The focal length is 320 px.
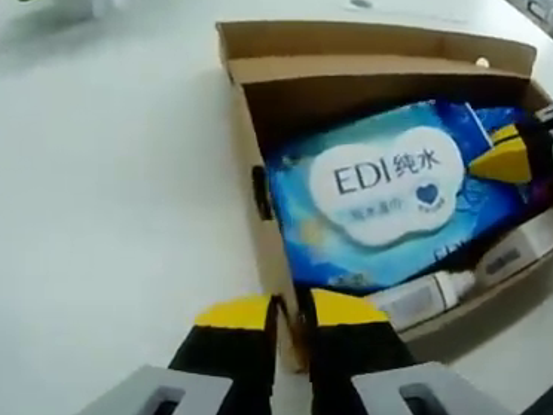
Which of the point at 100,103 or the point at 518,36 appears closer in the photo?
the point at 100,103

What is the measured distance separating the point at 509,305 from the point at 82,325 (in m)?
0.318

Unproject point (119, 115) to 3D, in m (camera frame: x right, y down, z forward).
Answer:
(-0.157, -0.085, 0.275)

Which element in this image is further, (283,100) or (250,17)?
(250,17)

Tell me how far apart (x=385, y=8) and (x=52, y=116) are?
547 mm

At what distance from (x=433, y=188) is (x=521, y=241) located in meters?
0.075

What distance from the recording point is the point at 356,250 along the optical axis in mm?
183

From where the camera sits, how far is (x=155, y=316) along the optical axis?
18.8 centimetres

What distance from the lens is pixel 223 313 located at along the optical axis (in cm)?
10.0

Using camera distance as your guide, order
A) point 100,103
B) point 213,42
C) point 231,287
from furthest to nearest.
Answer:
point 213,42 → point 100,103 → point 231,287

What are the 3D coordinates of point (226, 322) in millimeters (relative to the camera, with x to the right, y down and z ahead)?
(-16, 37, 95)

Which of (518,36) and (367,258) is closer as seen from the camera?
(367,258)

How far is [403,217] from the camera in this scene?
0.187 meters

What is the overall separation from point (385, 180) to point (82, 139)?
0.270 m

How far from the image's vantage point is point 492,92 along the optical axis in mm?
225

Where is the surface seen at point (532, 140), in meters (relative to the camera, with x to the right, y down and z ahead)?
(0.169, -0.036, 0.153)

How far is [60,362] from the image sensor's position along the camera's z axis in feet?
0.525

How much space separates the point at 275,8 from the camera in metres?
0.412

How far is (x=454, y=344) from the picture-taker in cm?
18.4

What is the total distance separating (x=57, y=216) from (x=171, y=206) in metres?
0.104

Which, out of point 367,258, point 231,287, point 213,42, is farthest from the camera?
point 213,42

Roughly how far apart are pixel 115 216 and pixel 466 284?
0.257 m

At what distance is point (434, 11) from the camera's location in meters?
0.481
